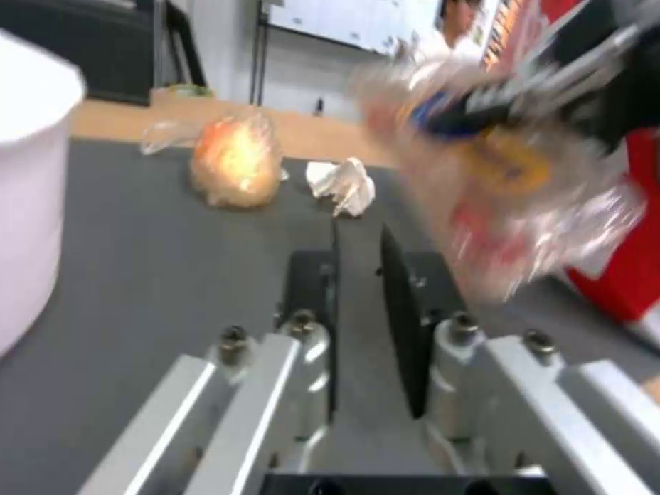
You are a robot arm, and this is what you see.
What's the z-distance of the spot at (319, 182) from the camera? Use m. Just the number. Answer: 0.403
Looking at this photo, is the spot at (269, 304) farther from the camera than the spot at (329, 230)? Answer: no
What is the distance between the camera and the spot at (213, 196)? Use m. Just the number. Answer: 0.339
